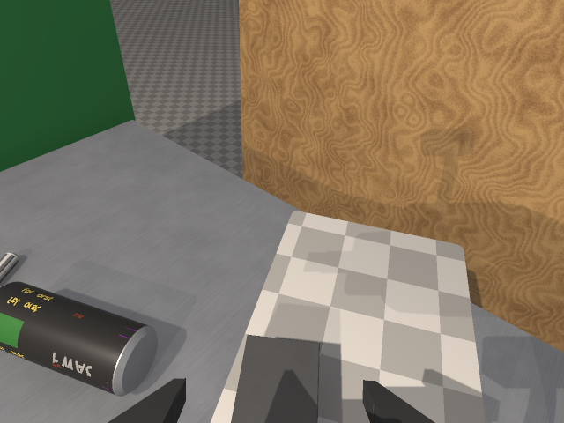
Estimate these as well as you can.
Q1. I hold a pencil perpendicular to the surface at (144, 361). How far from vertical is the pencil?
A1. about 90 degrees

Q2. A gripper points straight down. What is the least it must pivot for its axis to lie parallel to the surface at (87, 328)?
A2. about 88 degrees

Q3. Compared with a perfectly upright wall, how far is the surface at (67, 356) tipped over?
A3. about 38 degrees

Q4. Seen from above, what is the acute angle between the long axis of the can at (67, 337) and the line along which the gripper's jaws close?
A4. about 18 degrees

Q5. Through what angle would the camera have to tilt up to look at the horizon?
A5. about 40 degrees

